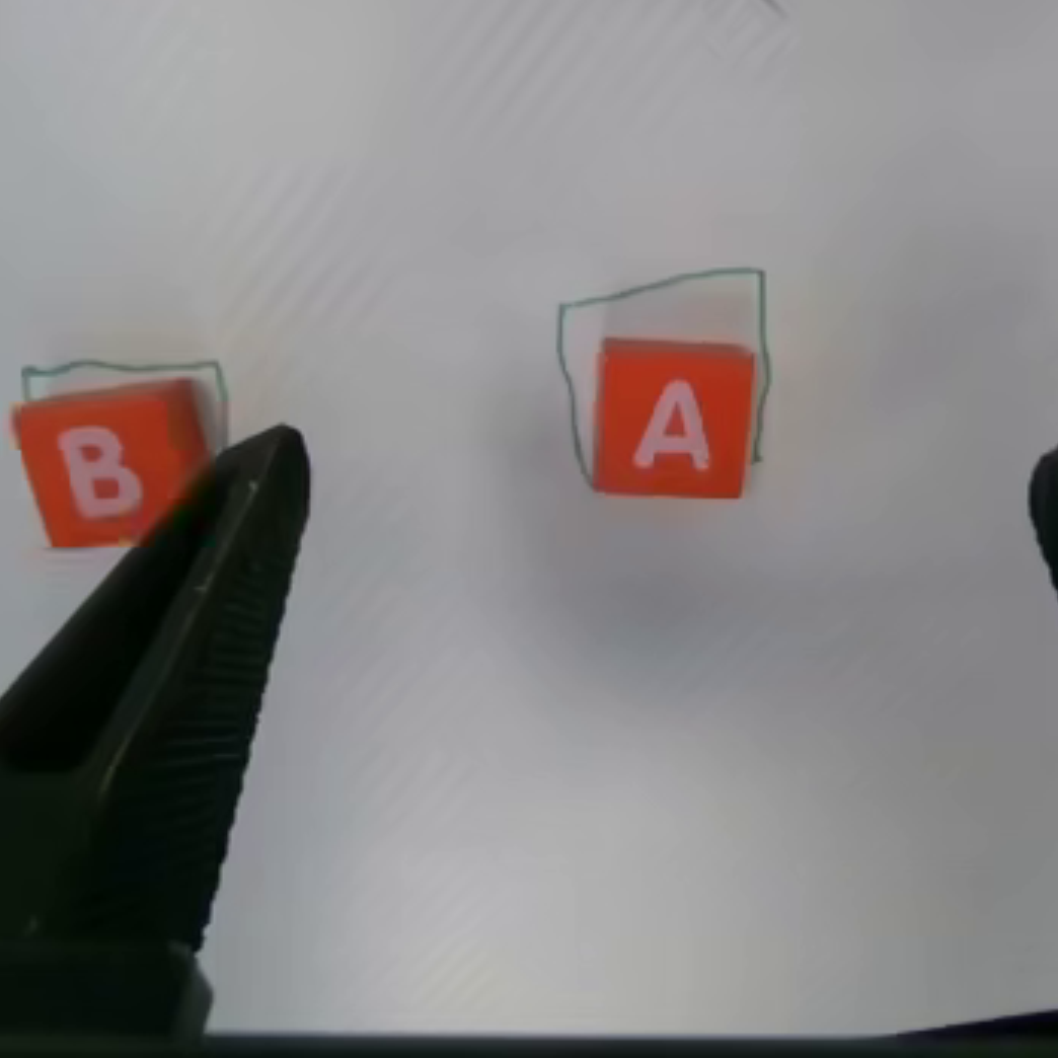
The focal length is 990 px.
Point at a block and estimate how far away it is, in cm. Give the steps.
Location: (114, 439)
Edge pixels: (33, 481), (206, 448)
Apparent size = √((206 - 33)² + (481 - 448)²) = 176 px
Real size ≈ 3.3 cm
Depth = focal length · real size / apparent size = 990 · 3.3 / 176 = 18.6 cm
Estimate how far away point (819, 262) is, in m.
0.199
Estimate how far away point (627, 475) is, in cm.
19.6
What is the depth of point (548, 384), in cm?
20.4
